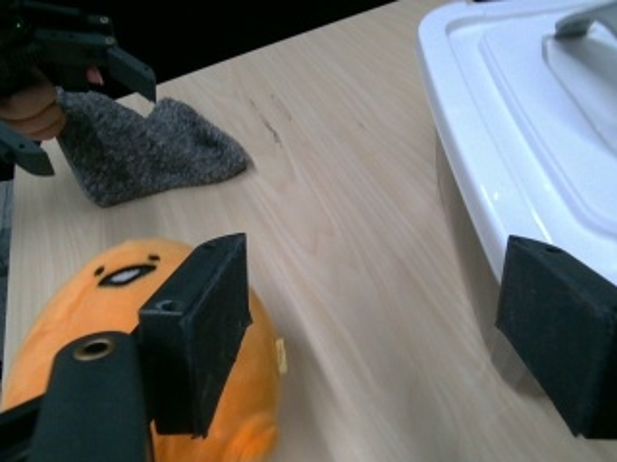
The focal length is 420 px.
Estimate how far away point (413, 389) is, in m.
0.253
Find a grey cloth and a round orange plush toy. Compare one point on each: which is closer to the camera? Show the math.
Grey cloth: pixel (135, 156), depth: about 37.4 cm
Round orange plush toy: pixel (93, 307), depth: about 19.0 cm
Depths: 19.0 < 37.4
Answer: round orange plush toy
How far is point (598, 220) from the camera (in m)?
0.158
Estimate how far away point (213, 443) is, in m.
0.178
